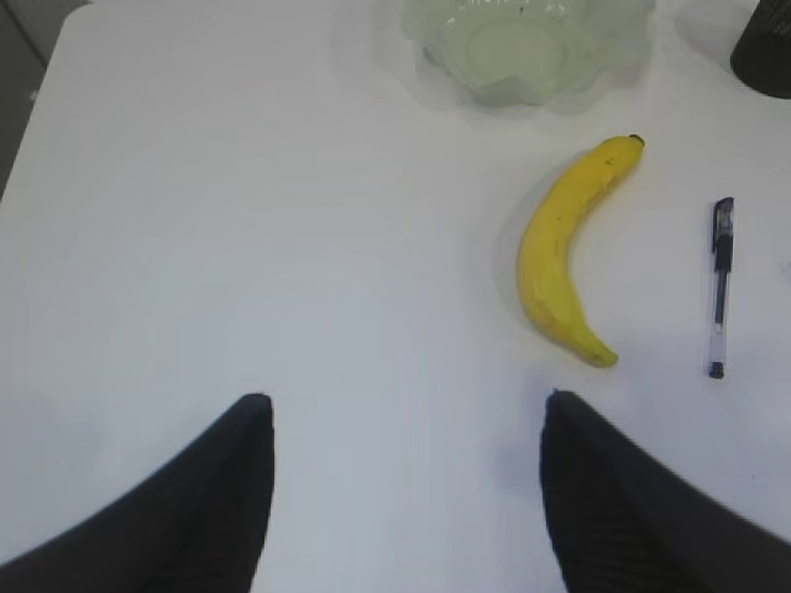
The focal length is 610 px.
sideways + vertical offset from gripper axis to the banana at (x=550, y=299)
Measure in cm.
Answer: right: 9.8 and down: 8.6
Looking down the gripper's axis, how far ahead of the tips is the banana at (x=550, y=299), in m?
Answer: 0.269
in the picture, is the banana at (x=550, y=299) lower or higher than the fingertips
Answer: higher
